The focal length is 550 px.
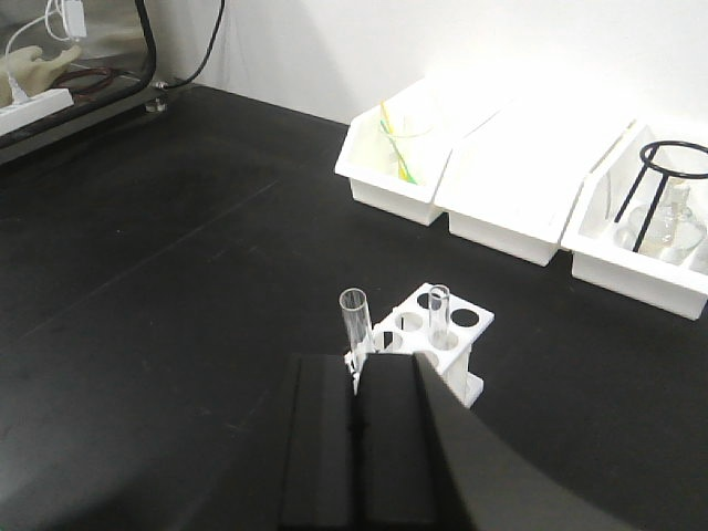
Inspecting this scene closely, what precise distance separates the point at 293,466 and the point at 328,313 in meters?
0.569

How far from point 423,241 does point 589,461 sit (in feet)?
1.160

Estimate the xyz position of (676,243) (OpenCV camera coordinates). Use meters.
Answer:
(0.356, -0.005, 0.610)

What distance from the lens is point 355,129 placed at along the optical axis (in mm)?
753

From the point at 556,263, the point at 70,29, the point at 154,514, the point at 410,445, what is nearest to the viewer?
the point at 410,445

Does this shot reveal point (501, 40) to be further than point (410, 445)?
Yes

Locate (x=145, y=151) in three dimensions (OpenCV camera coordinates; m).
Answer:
(-0.392, -0.184, 1.043)

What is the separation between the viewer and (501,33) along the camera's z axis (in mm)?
777

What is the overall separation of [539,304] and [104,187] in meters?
0.715

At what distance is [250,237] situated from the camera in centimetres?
78.8

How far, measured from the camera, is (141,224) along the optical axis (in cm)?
82.8

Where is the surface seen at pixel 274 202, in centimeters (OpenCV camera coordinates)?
(-12.4, -7.2, 86.8)

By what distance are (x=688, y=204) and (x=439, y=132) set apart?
1.240ft

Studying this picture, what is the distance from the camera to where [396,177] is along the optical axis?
2.656 ft

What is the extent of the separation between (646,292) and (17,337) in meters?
0.699

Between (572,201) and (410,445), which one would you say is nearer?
(410,445)

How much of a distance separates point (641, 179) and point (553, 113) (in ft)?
0.618

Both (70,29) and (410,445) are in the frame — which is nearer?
(410,445)

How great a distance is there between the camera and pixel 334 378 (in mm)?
104

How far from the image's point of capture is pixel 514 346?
589 mm

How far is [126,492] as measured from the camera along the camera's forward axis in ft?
1.543

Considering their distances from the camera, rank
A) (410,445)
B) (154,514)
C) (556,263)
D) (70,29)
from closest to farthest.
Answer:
1. (410,445)
2. (154,514)
3. (556,263)
4. (70,29)

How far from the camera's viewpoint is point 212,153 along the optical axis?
1026 mm
